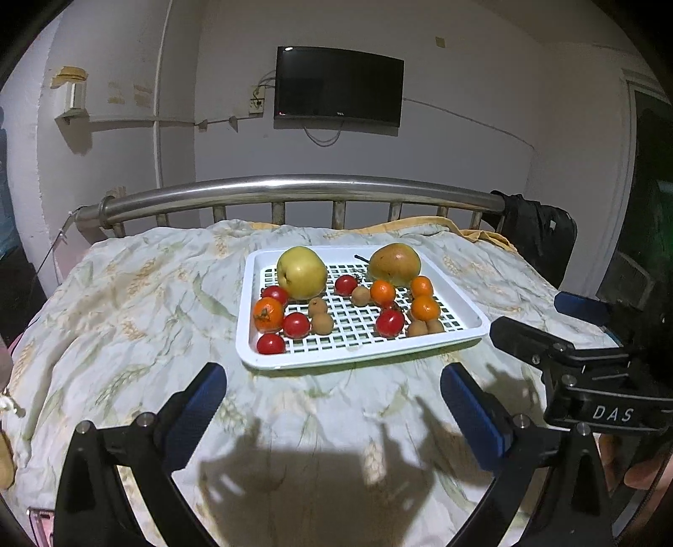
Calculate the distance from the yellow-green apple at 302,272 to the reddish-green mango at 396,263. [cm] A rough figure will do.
14 cm.
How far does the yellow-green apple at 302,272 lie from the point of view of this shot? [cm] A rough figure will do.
32 cm.
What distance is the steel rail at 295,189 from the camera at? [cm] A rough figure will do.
52 cm.
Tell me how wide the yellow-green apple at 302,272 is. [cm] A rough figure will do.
6 cm.
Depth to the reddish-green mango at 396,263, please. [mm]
374 mm.
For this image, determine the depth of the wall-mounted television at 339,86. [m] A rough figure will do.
1.13 m.
